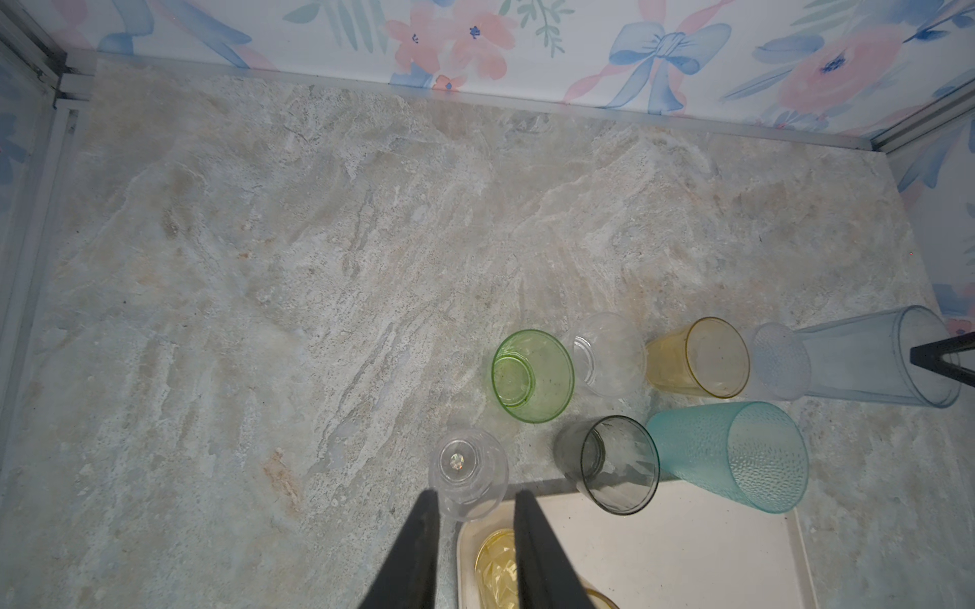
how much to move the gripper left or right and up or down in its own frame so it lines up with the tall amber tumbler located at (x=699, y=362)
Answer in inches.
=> right: 8.1 in and down: 3.9 in
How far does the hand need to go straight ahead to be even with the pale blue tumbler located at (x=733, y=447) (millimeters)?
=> 134 mm
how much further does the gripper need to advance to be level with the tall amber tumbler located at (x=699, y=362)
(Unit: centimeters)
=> 20.4 cm
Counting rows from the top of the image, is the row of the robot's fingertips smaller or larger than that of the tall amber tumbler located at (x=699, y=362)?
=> larger
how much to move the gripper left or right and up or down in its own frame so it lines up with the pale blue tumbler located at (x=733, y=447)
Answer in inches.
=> right: 7.9 in and down: 5.0 in
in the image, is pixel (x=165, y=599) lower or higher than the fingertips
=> lower
